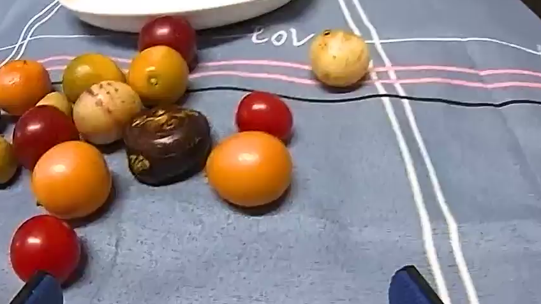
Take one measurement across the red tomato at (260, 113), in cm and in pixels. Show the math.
True size ≈ 2.9 cm
Endpoints: (237, 108), (292, 121)
Size in the image = sqrt((292 - 237)^2 + (121 - 108)^2) = 57 px
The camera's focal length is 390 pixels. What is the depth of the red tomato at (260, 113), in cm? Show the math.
Depth = focal length * true size / size in the image = 390 * 2.9 / 57 = 19.8 cm
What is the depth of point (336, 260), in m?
0.159
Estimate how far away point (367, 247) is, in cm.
16.2
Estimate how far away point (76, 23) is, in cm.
34.2
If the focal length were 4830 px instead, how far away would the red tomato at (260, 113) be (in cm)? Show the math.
Depth = focal length * true size / size in the image = 4830 * 2.9 / 57 = 245.7 cm
